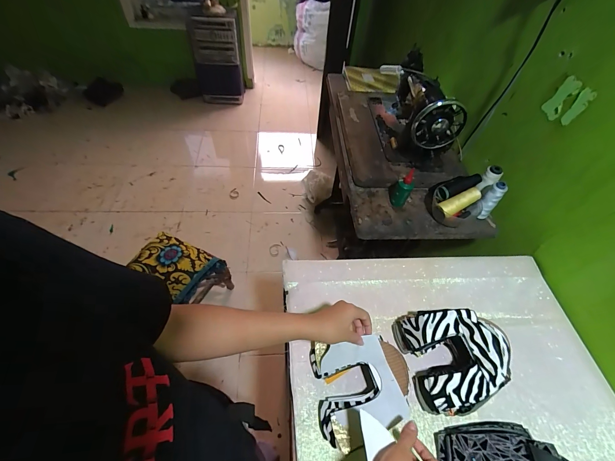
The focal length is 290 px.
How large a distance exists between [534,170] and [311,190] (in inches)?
47.26

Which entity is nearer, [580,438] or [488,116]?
[580,438]

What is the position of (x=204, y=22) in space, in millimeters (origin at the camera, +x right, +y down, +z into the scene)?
(-649, -1312, 1809)

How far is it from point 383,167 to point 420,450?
0.68 metres

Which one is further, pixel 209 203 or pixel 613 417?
pixel 209 203

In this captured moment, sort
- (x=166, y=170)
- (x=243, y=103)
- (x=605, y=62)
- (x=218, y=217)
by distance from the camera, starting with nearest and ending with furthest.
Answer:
(x=605, y=62) < (x=218, y=217) < (x=166, y=170) < (x=243, y=103)

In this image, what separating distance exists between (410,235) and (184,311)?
0.58 metres

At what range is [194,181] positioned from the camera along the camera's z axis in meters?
1.85

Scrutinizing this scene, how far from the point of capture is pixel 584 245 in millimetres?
596

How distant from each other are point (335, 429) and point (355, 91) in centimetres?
110.6

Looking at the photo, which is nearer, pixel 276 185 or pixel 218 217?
pixel 218 217

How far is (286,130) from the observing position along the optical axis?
2.50 metres

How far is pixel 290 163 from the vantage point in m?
2.08

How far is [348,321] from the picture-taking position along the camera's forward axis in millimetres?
476

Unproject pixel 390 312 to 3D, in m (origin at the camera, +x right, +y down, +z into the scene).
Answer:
(0.176, 0.173, 0.605)

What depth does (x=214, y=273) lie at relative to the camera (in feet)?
3.84

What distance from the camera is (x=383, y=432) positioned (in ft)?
1.30

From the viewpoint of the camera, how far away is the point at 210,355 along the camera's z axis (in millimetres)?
386

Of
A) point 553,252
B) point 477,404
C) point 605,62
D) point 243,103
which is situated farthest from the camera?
point 243,103

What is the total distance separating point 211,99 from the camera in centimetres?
232.4

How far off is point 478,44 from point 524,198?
0.52m

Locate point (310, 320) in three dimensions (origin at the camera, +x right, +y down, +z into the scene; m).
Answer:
(0.005, 0.141, 0.452)

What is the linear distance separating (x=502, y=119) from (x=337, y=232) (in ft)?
3.19
